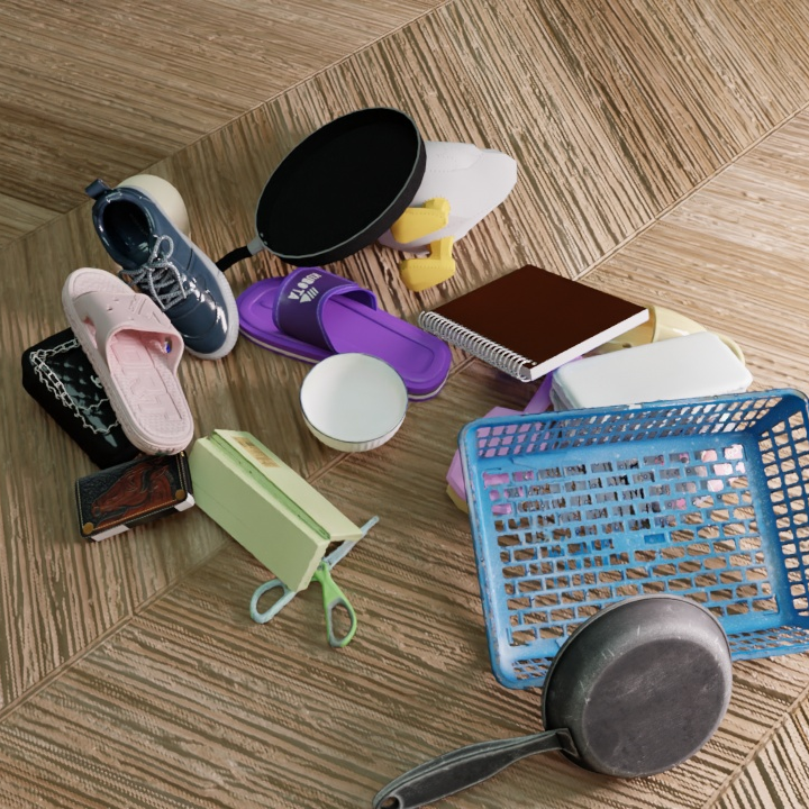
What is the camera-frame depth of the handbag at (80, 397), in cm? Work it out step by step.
Opposite edges: (39, 341), (108, 468)
Physical size across the line of sight ≈ 15.5 cm
Apparent size = √((108 − 39)² + (468 − 341)²) = 145 px
Focal length ≈ 1030 px
Distance from the camera = focal length × physical size ÷ apparent size = 1030 × 15.5 ÷ 145 = 110.1 cm
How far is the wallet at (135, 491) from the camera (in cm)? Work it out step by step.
Opposite edges: (77, 514), (189, 473)
Physical size across the line of sight ≈ 12.4 cm
Apparent size = √((189 − 77)² + (514 − 473)²) = 119 px
Distance from the camera = focal length × physical size ÷ apparent size = 1030 × 12.4 ÷ 119 = 107.3 cm
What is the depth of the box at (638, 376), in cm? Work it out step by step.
Opposite edges: (550, 392), (747, 367)
Physical size across the line of sight ≈ 21.2 cm
Apparent size = √((747 − 550)² + (392 − 367)²) = 199 px
Distance from the camera = focal length × physical size ÷ apparent size = 1030 × 21.2 ÷ 199 = 109.7 cm
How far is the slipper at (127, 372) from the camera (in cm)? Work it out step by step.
Opposite edges: (87, 267), (182, 452)
Physical size across the line of sight ≈ 21.6 cm
Apparent size = √((182 − 87)² + (452 − 267)²) = 208 px
Distance from the camera = focal length × physical size ÷ apparent size = 1030 × 21.6 ÷ 208 = 107.0 cm
